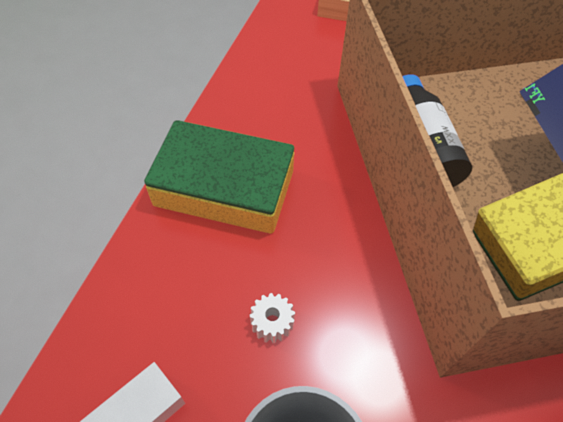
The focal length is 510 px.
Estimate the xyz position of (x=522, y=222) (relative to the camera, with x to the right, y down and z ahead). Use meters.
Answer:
(0.156, 0.007, 0.331)

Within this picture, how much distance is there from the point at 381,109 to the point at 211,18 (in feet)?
4.656

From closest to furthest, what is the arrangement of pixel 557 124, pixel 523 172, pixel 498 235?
1. pixel 498 235
2. pixel 557 124
3. pixel 523 172

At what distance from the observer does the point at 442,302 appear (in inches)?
13.56

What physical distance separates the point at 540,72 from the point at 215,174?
0.365 metres

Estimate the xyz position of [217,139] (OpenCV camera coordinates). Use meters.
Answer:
(-0.055, -0.061, 0.440)

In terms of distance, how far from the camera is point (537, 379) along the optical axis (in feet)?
1.216

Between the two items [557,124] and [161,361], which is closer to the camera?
[161,361]

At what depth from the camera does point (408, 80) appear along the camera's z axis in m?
0.475

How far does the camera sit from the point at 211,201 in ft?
1.359

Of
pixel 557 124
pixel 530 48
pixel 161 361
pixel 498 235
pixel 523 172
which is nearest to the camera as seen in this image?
pixel 498 235

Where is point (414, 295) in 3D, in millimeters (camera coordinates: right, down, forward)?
(103, 65, 395)

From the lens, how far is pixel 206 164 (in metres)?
0.426

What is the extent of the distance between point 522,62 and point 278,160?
30.6cm

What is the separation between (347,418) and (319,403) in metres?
0.019

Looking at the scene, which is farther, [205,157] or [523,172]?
[523,172]

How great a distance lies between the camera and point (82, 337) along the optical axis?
1.256 ft

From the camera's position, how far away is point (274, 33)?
1.872 feet

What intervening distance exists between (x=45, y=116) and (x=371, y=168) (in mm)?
1256

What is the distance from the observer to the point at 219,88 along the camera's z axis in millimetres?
524

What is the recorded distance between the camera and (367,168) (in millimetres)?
467

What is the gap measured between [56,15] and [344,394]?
5.607 ft
